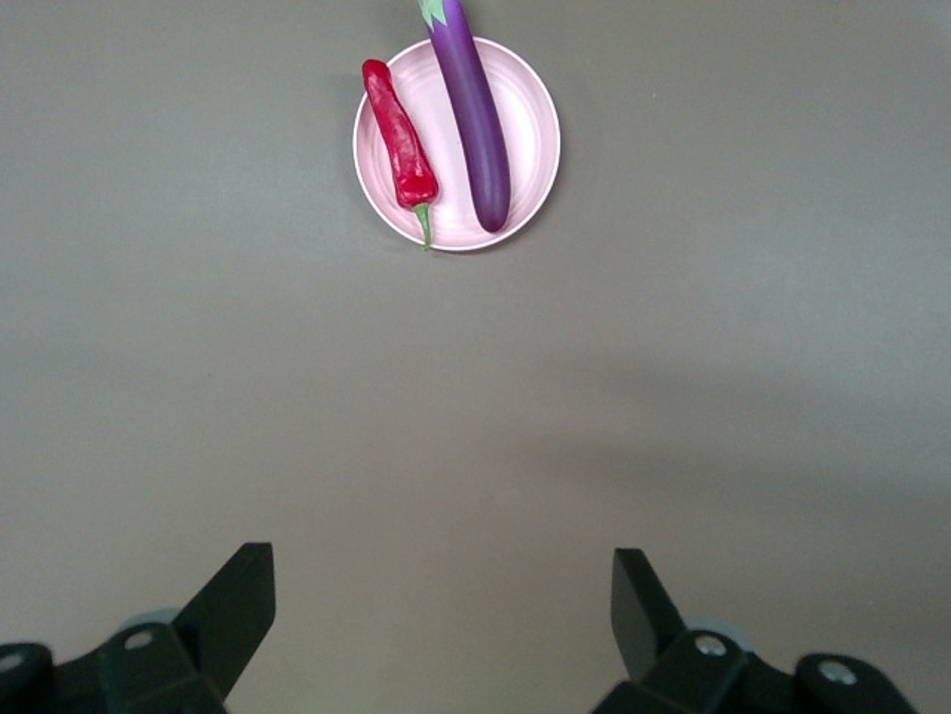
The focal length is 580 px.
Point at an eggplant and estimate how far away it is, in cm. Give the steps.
Position in the image: (456, 55)
Opposite edges: (455, 116), (496, 106)
Span in the image = √((496 − 455)² + (116 − 106)²) = 42 px
True span ≈ 3.8 cm
Distance = focal length × true span / span in the image = 580 × 3.8 / 42 = 52.5 cm
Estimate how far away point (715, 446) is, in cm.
60.8
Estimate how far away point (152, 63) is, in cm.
57.3
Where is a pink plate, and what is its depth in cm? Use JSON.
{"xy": [523, 100], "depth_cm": 55.5}
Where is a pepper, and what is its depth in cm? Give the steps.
Position in the image: (413, 179)
Opposite edges: (380, 61), (431, 241)
Span in the image = √((431 − 380)² + (241 − 61)²) = 187 px
True span ≈ 16.6 cm
Distance = focal length × true span / span in the image = 580 × 16.6 / 187 = 51.5 cm
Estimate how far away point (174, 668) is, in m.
0.094
